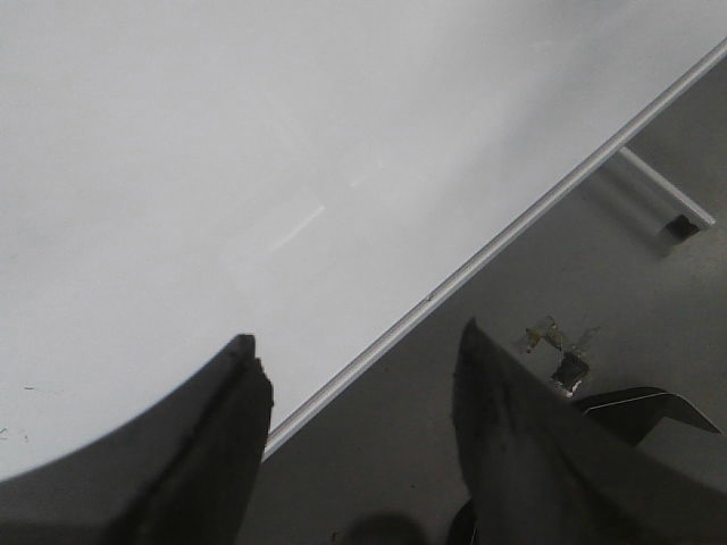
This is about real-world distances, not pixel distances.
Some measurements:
Measured point to point, point (369, 55) and point (478, 409) are 274mm apart.
Measured from the camera, point (478, 409) is 106mm away.
The estimated depth of point (532, 192) from the camera is 469mm.
Point (527, 511) sits 85mm from the camera.
The picture puts point (435, 519) at a depth of 1047mm.
Measured from the camera, point (158, 285) is 325mm away.
